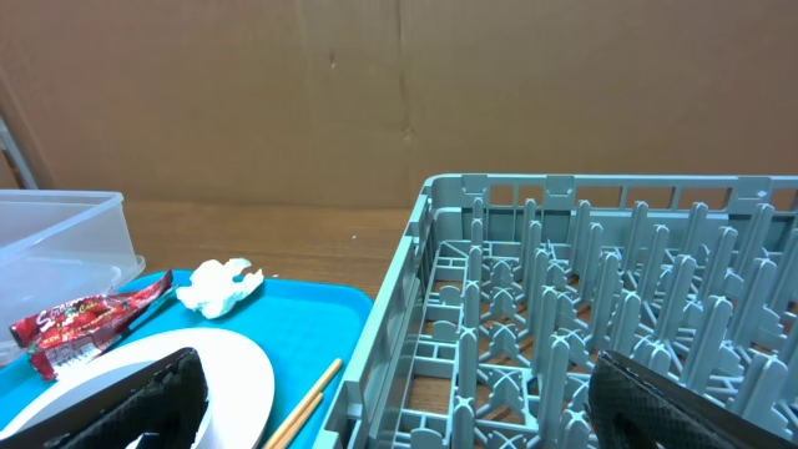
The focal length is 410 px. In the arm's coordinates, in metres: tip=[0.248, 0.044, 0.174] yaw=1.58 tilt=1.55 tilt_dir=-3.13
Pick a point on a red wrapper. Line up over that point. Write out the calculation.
Red wrapper: at (67, 334)
Going straight down, the gripper lands: below the picture
Error right in the picture ≈ -0.302 m
Error up in the picture ≈ 0.207 m
Picture right, in the arm's axes = (cos(yaw), sin(yaw)) = (cos(1.58), sin(1.58)) = (-0.009, 1.000)
Picture up, in the arm's axes = (-sin(yaw), cos(yaw)) = (-1.000, -0.009)
Move = error right · picture right + error up · picture up = -0.302 · (-0.009, 1.000) + 0.207 · (-1.000, -0.009) = (-0.204, -0.304) m
Goal = tip + move = (0.248, 0.044) + (-0.204, -0.304) = (0.044, -0.260) m
Distance to move = √((-0.204)² + (-0.304)²) = 0.366 m
Lined up to begin with (within 0.02 m)? 0.366 ≥ 0.02, so no
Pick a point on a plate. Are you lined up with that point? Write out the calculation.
Plate: at (237, 366)
Going straight down, the gripper lands: below the picture
Error right in the picture ≈ -0.138 m
Error up in the picture ≈ 0.173 m
Picture right, in the arm's axes = (cos(yaw), sin(yaw)) = (cos(1.58), sin(1.58)) = (-0.009, 1.000)
Picture up, in the arm's axes = (-sin(yaw), cos(yaw)) = (-1.000, -0.009)
Move = error right · picture right + error up · picture up = -0.138 · (-0.009, 1.000) + 0.173 · (-1.000, -0.009) = (-0.172, -0.140) m
Goal = tip + move = (0.248, 0.044) + (-0.172, -0.140) = (0.076, -0.096) m
Distance to move = √((-0.172)² + (-0.140)²) = 0.222 m
Lined up (within 0.02 m)? 0.222 ≥ 0.02, so no
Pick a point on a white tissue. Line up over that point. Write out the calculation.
White tissue: at (215, 293)
Going straight down, the gripper lands: below the picture
Error right in the picture ≈ -0.193 m
Error up in the picture ≈ 0.265 m
Picture right, in the arm's axes = (cos(yaw), sin(yaw)) = (cos(1.58), sin(1.58)) = (-0.009, 1.000)
Picture up, in the arm's axes = (-sin(yaw), cos(yaw)) = (-1.000, -0.009)
Move = error right · picture right + error up · picture up = -0.193 · (-0.009, 1.000) + 0.265 · (-1.000, -0.009) = (-0.263, -0.195) m
Goal = tip + move = (0.248, 0.044) + (-0.263, -0.195) = (-0.015, -0.151) m
Distance to move = √((-0.263)² + (-0.195)²) = 0.327 m
Lined up to begin with (within 0.02 m)? 0.327 ≥ 0.02, so no
